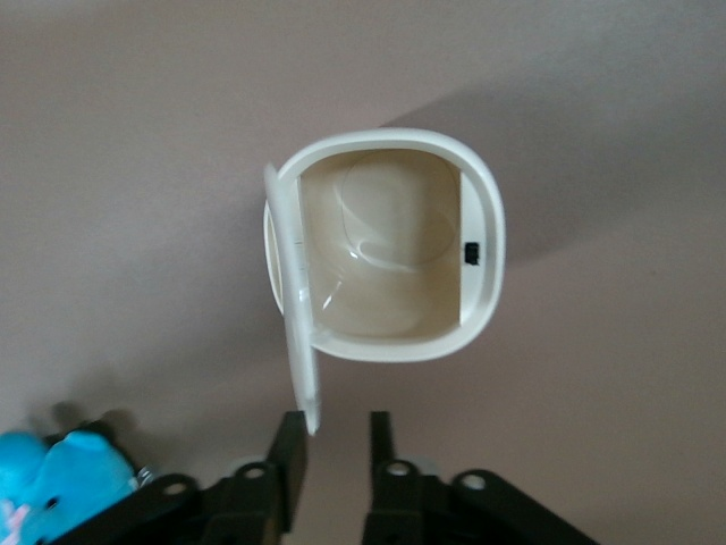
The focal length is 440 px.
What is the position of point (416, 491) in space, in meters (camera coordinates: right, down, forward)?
(0.011, 0.050, 0.099)

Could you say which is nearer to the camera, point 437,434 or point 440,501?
point 440,501

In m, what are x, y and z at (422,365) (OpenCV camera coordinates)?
(0.051, 0.087, 0.413)

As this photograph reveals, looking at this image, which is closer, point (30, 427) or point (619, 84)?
point (619, 84)

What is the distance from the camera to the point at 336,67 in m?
0.33

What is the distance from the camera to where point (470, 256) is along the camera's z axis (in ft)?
0.78

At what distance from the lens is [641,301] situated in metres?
0.36

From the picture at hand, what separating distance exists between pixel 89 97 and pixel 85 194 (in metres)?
0.09

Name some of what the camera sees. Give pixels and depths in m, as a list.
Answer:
- lid [293, 295]: 0.249 m

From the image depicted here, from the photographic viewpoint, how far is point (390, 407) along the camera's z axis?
17.09 inches

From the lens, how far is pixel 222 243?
0.40 metres

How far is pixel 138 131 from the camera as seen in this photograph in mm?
374

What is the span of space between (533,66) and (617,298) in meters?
0.20

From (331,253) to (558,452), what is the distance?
0.986 feet

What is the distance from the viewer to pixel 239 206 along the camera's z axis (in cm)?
38.5

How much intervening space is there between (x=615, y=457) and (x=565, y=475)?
1.98 inches

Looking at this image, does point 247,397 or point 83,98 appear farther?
point 247,397

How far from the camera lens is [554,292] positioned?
0.37 metres
